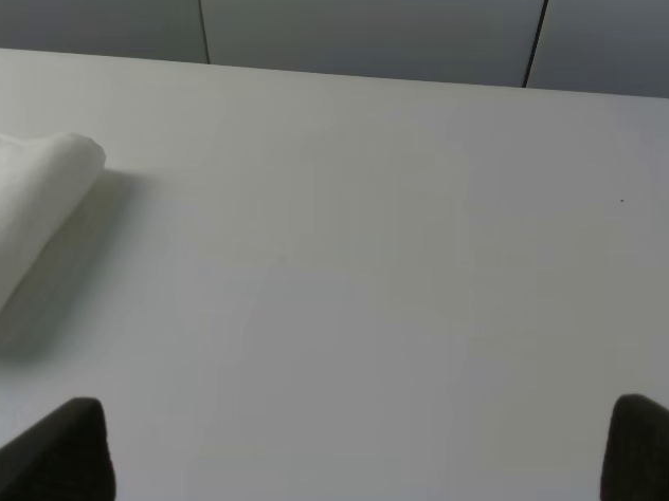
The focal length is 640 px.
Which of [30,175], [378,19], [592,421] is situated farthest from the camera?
[378,19]

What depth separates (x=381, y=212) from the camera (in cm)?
50.0

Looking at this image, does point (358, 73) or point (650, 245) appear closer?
point (650, 245)

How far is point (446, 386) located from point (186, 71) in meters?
0.384

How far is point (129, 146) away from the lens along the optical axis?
1.768ft

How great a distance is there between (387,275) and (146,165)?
0.715 feet

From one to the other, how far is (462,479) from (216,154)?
0.317 m

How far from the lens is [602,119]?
22.87 inches

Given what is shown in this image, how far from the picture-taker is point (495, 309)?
17.61 inches

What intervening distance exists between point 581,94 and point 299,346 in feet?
1.238

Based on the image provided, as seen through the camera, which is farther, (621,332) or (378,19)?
(378,19)

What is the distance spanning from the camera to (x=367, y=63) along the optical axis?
0.723 metres

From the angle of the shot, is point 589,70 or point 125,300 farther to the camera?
point 589,70

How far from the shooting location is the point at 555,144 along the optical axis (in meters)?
0.558

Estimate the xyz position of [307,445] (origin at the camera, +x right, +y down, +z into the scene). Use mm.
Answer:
(-16, 115, 381)

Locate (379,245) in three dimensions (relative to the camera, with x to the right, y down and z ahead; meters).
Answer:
(0.034, -0.004, 0.480)

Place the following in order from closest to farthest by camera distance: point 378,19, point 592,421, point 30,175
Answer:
point 592,421
point 30,175
point 378,19

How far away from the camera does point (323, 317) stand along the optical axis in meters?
0.438

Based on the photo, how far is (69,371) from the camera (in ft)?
1.334

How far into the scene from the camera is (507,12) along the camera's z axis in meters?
0.656

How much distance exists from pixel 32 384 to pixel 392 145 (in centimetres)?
32.7

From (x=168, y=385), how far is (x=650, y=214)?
38.4 centimetres

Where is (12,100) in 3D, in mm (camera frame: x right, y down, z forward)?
(-281, -131, 569)
